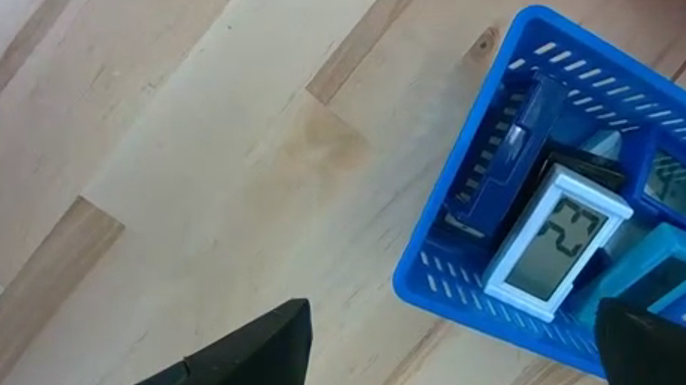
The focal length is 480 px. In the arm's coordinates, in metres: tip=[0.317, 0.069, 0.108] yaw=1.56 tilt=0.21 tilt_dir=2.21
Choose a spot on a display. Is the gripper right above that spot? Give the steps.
Display: pixel (561, 240)
Spot straight below the gripper: (411, 246)
Gap right in the image ≈ 0.068 m
Gap up in the image ≈ -0.006 m
Image right, in the arm's axes = (cos(yaw), sin(yaw)) = (cos(1.56), sin(1.56)) = (0.011, 1.000)
Image up, in the arm's axes = (-sin(yaw), cos(yaw)) = (-1.000, 0.011)
Move = gap right · image right + gap up · image up = 0.068 · (0.011, 1.000) + (-0.006) · (-1.000, 0.011) = (0.007, 0.068) m
Target = tip + move = (0.317, 0.069) + (0.007, 0.068) = (0.324, 0.137) m
Distance to move = √(0.007² + 0.068²) = 0.068 m
Lined up (within 0.02 m)? 0.068 ≥ 0.02, so no
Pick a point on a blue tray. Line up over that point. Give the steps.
Blue tray: pixel (445, 282)
Spot straight below the gripper: (411, 246)
Gap right in the image ≈ 0.018 m
Gap up in the image ≈ -0.023 m
Image right, in the arm's axes = (cos(yaw), sin(yaw)) = (cos(1.56), sin(1.56)) = (0.011, 1.000)
Image up, in the arm's axes = (-sin(yaw), cos(yaw)) = (-1.000, 0.011)
Move = gap right · image right + gap up · image up = 0.018 · (0.011, 1.000) + (-0.023) · (-1.000, 0.011) = (0.023, 0.018) m
Target = tip + move = (0.317, 0.069) + (0.023, 0.018) = (0.340, 0.087) m
Distance to move = √(0.023² + 0.018²) = 0.029 m
Lined up before the move (within 0.02 m)? 0.029 ≥ 0.02, so no
